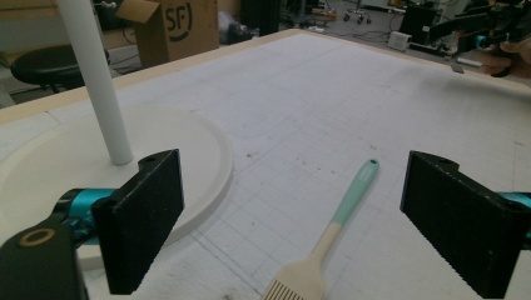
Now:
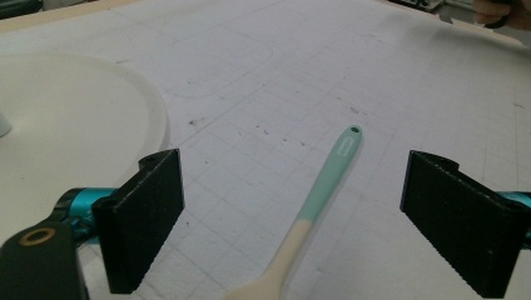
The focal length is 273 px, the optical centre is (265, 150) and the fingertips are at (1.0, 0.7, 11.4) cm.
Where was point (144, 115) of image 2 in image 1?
[216, 150]
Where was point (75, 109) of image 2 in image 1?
[169, 144]
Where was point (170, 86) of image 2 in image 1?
[231, 129]
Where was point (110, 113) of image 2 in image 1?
[193, 148]
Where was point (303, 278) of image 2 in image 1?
[336, 262]
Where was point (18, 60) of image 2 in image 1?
[127, 111]
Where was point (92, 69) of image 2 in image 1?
[175, 116]
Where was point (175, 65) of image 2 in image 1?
[232, 113]
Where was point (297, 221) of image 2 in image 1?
[330, 224]
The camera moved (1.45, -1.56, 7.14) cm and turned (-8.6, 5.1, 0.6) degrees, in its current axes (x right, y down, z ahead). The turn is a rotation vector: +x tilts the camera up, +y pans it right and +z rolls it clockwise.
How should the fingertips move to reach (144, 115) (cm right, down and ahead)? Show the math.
Match in image 1: (216, 150)
Lens distortion: small
Without the rotation = (216, 150) rotated by (8.6, -5.1, -0.6) degrees = (189, 109)
Disparity in x = 189 - 144 = 45 px
Pixels from centre = 189 - 265 = -76 px
Depth = (focal length * move right - pixels from centre * move ahead) / disparity = (273 * 1.45 - (-76) * 7.14) / 45 = (395.85 - (-542.64)) / 45 = 938.49 / 45 = 20.9 cm
Right of the camera = (x - centre x) * depth / focal length = (144 - 265) * 20.9 / 273 = -9.3 cm
Down from the camera = (y - centre y) * depth / focal length = (115 - 150) * 20.9 / 273 = -2.7 cm
Offset = (right, down, depth) - fingertips = (-9.3, -2.7, 20.9) - (1.0, 0.7, 11.4) = (-10.3, -3.4, 9.5) cm
Between the fingers? no
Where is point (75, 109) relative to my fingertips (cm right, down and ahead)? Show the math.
Match in image 1: (169, 144)
Lens distortion: small
Without the rotation = (169, 144) rotated by (8.6, -5.1, -0.6) degrees = (139, 103)
Disparity in x = 139 - 75 = 64 px
Pixels from centre = 139 - 265 = -126 px
Depth = (focal length * move right - pixels from centre * move ahead) / disparity = (273 * 1.45 - (-126) * 7.14) / 64 = (395.85 - (-899.64)) / 64 = 1295.49 / 64 = 20.2 cm
Right of the camera ≈ -14.2 cm
Down from the camera ≈ -3.1 cm
Offset = (right, down, depth) - fingertips = (-14.2, -3.1, 20.2) - (1.0, 0.7, 11.4) = (-15.2, -3.8, 8.8) cm
Between the fingers? no
